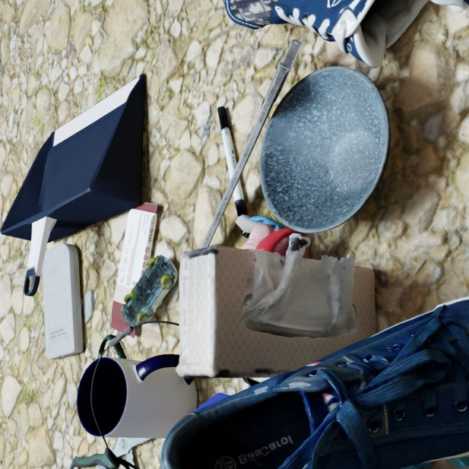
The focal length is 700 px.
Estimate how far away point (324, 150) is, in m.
0.56
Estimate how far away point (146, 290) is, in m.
0.77
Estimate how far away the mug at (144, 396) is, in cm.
71.4
